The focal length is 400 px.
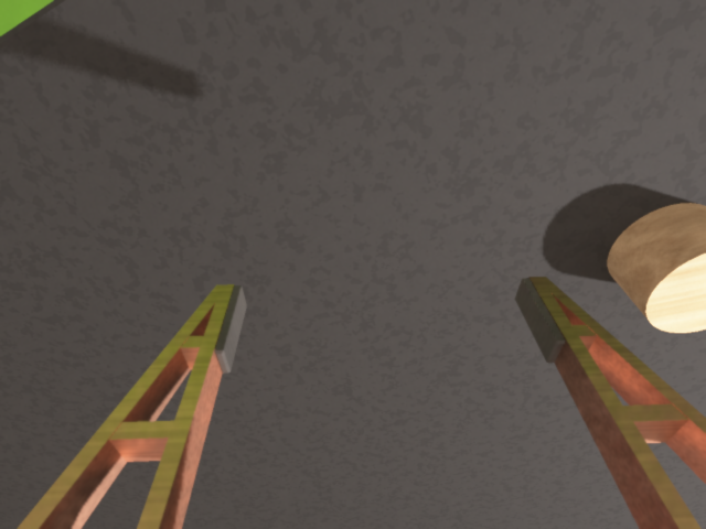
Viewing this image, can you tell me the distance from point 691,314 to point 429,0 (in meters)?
0.18

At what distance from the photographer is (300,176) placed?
0.18m

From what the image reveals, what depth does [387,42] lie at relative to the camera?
14.6cm

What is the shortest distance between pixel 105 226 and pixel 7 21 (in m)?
1.10

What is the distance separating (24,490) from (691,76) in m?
0.57

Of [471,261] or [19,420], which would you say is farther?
[19,420]

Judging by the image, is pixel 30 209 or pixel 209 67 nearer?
pixel 209 67

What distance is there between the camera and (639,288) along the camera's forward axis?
0.610 feet

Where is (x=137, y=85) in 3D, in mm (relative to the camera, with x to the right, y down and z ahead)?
(-84, -70, 154)

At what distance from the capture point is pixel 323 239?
200 mm

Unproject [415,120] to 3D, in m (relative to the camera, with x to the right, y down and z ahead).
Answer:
(0.026, -0.060, 0.164)

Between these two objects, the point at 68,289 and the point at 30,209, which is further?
the point at 68,289

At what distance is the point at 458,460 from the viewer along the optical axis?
344 mm

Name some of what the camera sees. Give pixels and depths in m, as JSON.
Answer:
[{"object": "cylinder", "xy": [665, 267], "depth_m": 0.174}]

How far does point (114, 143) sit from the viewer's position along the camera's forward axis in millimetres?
168

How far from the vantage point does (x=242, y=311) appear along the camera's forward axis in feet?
0.34

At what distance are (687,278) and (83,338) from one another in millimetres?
323

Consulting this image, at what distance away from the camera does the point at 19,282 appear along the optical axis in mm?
215
